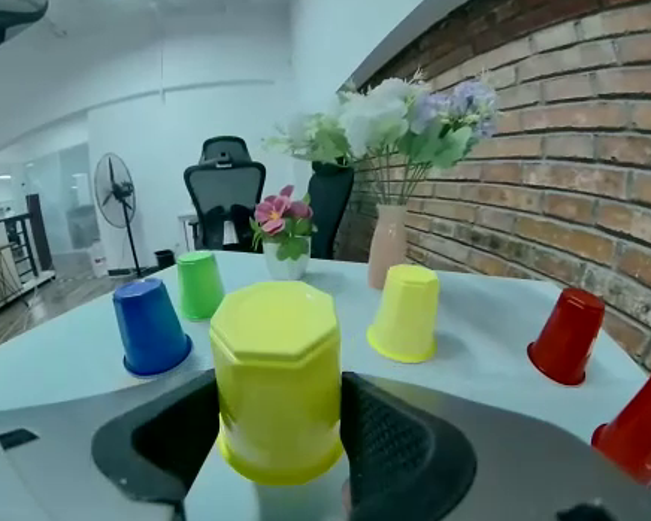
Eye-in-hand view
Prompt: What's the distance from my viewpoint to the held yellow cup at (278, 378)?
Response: Approx. 2.0 inches

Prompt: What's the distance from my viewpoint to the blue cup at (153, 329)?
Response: Approx. 6.0 inches

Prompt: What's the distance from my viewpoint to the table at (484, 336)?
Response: Approx. 9.3 inches

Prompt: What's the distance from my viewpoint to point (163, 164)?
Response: Approx. 77.7 inches

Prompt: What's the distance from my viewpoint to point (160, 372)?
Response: Approx. 6.2 inches

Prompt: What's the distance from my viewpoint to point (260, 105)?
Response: Approx. 83.0 inches

